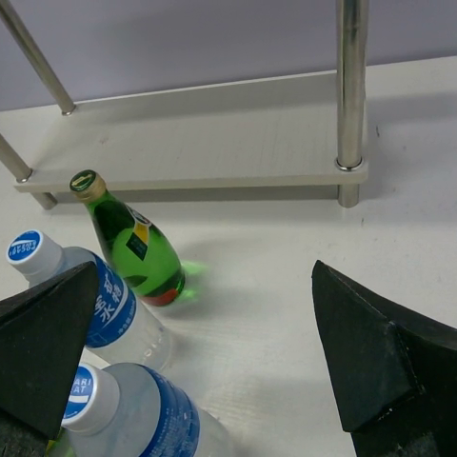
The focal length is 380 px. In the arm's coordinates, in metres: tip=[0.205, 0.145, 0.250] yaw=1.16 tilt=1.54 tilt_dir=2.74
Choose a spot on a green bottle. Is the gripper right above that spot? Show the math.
Green bottle: at (137, 249)
Where the gripper would land: (285, 409)
Offset right in the picture: about -0.116 m
Offset up in the picture: about 0.126 m
Picture right, in the arm's axes = (cos(yaw), sin(yaw)) = (cos(1.16), sin(1.16)) = (0.399, 0.917)
Picture up, in the arm's axes = (-sin(yaw), cos(yaw)) = (-0.917, 0.399)
Move = offset right * picture right + offset up * picture up = -0.116 * (0.399, 0.917) + 0.126 * (-0.917, 0.399) = (-0.162, -0.056) m
Goal = tip + move = (0.205, 0.145) + (-0.162, -0.056) = (0.043, 0.089) m
Distance to move = sqrt((-0.162)^2 + (-0.056)^2) = 0.171 m
Lined up (within 0.02 m)? 0.171 >= 0.02, so no
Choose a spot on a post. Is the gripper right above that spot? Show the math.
Post: at (348, 45)
Where the gripper would land: (285, 409)
Offset right in the picture: about 0.101 m
Offset up in the picture: about 0.228 m
Picture right, in the arm's axes = (cos(yaw), sin(yaw)) = (cos(1.16), sin(1.16)) = (0.399, 0.917)
Picture up, in the arm's axes = (-sin(yaw), cos(yaw)) = (-0.917, 0.399)
Move = offset right * picture right + offset up * picture up = 0.101 * (0.399, 0.917) + 0.228 * (-0.917, 0.399) = (-0.169, 0.184) m
Goal = tip + move = (0.205, 0.145) + (-0.169, 0.184) = (0.036, 0.329) m
Distance to move = sqrt((-0.169)^2 + 0.184^2) = 0.250 m
Lined up (within 0.02 m)? 0.250 >= 0.02, so no
